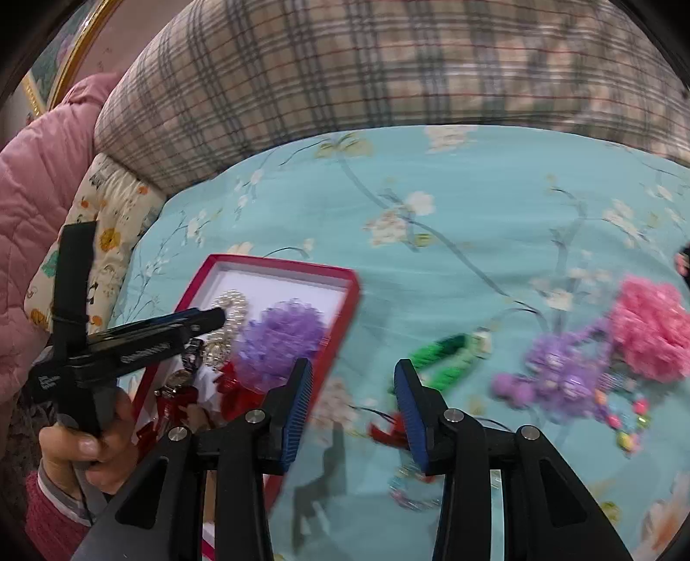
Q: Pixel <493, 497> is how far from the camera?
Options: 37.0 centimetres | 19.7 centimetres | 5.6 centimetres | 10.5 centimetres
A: 10.5 centimetres
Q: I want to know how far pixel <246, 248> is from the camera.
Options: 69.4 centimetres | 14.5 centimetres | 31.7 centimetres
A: 31.7 centimetres
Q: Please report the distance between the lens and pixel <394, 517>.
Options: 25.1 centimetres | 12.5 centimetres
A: 12.5 centimetres
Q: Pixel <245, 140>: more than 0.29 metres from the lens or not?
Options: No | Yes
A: Yes
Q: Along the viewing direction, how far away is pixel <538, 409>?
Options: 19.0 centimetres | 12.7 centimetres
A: 12.7 centimetres
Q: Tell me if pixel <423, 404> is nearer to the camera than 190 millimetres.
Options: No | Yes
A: Yes
